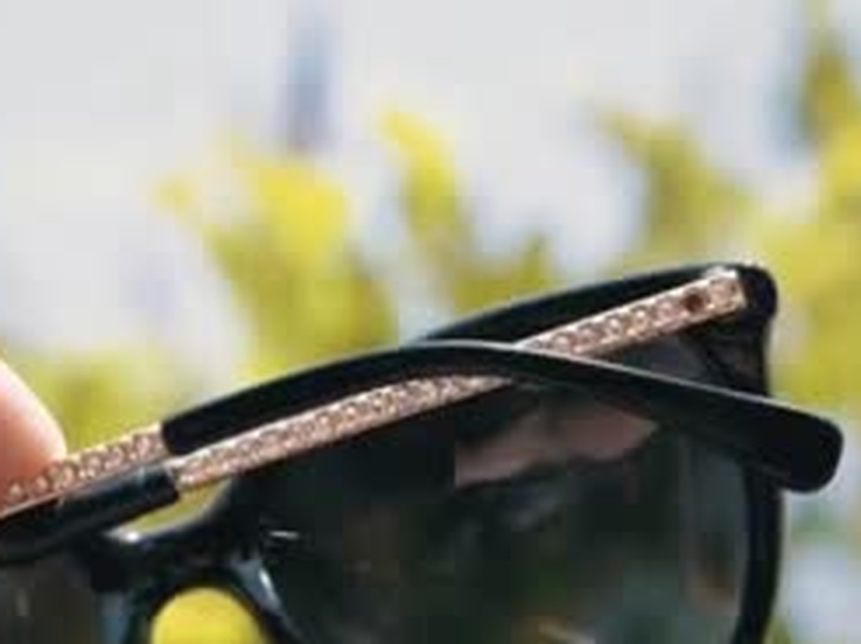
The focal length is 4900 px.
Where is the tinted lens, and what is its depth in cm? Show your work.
Position in the image: (512, 572)
Endpoints: (267, 565), (743, 579)
Size in the image = √((743 − 267)² + (579 − 565)²) = 476 px
Physical size ≈ 5.6 cm
Distance = focal length × physical size / size in the image = 4900 × 5.6 / 476 = 57.6 cm
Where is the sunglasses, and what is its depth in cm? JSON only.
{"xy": [351, 551], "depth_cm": 57.0}
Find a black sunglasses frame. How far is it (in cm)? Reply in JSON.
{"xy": [243, 572], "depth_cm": 56.5}
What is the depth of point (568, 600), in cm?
59.4
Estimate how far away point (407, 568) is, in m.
0.58
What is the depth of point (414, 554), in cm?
58.1
